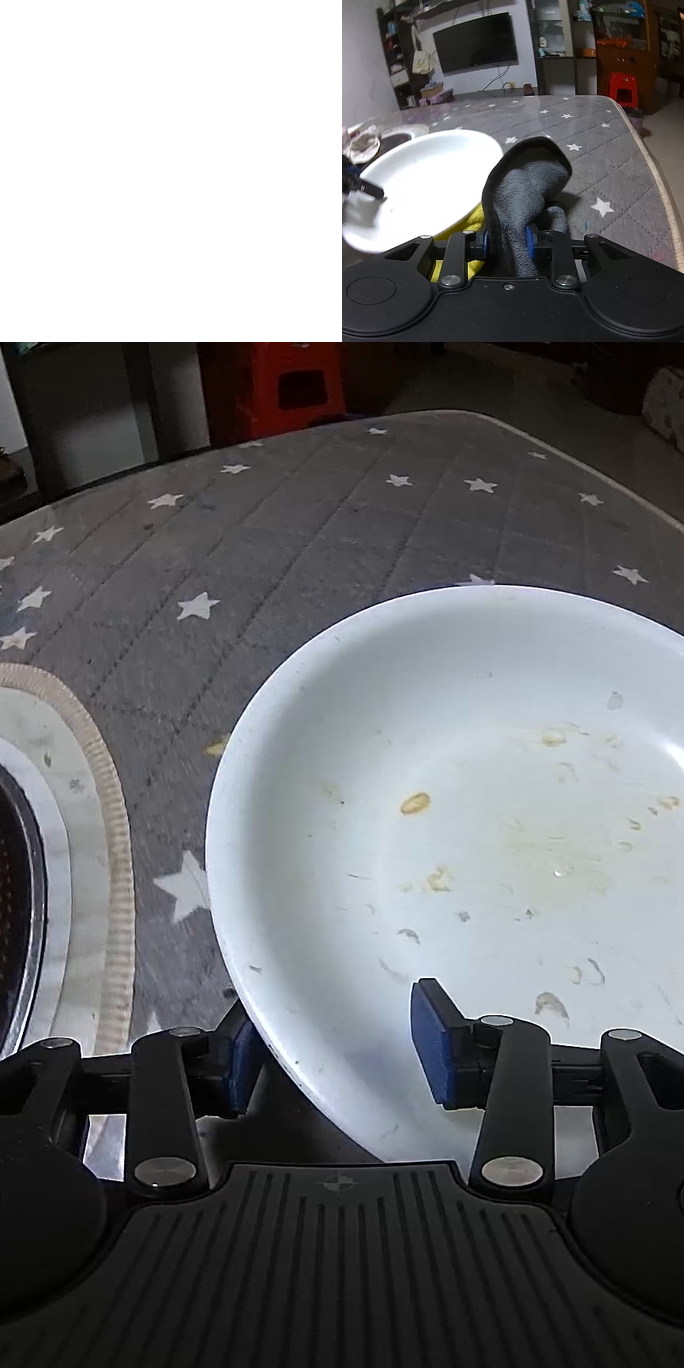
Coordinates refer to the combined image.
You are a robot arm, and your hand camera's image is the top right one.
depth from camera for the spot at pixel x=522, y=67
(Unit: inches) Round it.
The camera is 83 in from the spot at pixel x=522, y=67.

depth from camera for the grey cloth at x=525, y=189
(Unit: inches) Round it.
The camera is 5 in from the grey cloth at x=525, y=189.

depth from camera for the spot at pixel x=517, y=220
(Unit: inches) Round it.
The camera is 5 in from the spot at pixel x=517, y=220.

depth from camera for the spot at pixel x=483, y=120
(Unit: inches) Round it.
The camera is 17 in from the spot at pixel x=483, y=120.

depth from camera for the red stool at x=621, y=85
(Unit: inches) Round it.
The camera is 64 in from the red stool at x=621, y=85.

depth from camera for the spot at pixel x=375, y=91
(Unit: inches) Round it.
The camera is 77 in from the spot at pixel x=375, y=91.

